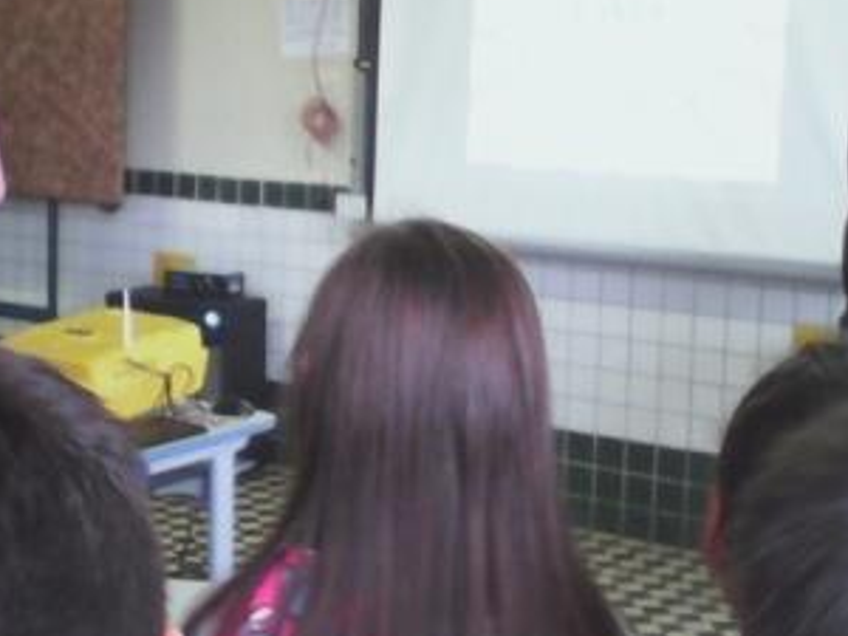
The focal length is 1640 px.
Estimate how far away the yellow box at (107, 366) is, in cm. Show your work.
Edges: (1, 340), (208, 369)
Actual span ≈ 37.7 cm
Apparent span = √((208 − 1)² + (369 − 340)²) = 209 px
Depth = focal length × actual span / apparent span = 1640 × 37.7 / 209 = 295.8 cm
